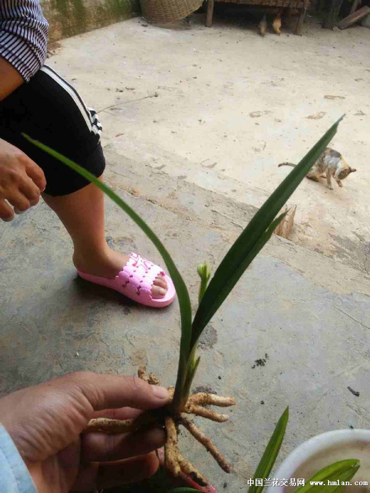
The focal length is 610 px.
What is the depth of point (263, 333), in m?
1.331
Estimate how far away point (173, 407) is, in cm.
104.0
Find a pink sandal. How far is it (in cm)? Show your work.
Position in the image: (137, 282)
Endpoints: (78, 270), (174, 290)
Apparent size = √((174 - 78)² + (290 - 270)²) = 98 px
Actual size ≈ 22.5 cm
Depth = focal length × actual size / apparent size = 610 × 22.5 / 98 = 140.1 cm
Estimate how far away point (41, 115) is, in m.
1.180
